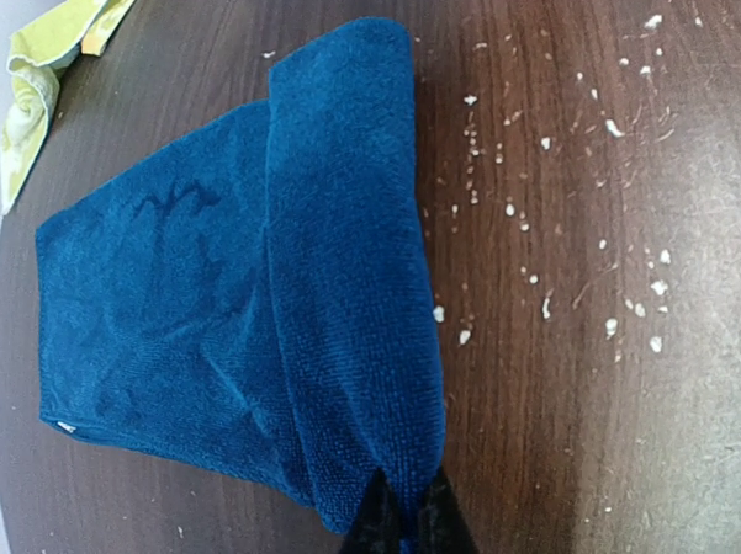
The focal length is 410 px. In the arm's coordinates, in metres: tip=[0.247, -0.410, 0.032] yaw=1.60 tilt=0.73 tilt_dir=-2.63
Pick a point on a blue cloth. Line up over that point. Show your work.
Blue cloth: at (239, 326)
Going straight down, the gripper lands at: (436, 466)
Error right in the image ≈ -0.067 m
Error up in the image ≈ 0.041 m
Image right, in the arm's axes = (cos(yaw), sin(yaw)) = (cos(1.60), sin(1.60)) = (-0.029, 1.000)
Image up, in the arm's axes = (-sin(yaw), cos(yaw)) = (-1.000, -0.029)
Move = error right · image right + error up · image up = -0.067 · (-0.029, 1.000) + 0.041 · (-1.000, -0.029) = (-0.039, -0.068) m
New position = tip + move = (0.247, -0.410) + (-0.039, -0.068) = (0.208, -0.478) m
Distance to move = √((-0.039)² + (-0.068)²) = 0.078 m
Lined up before the move (within 0.02 m)? 0.078 ≥ 0.02, so no
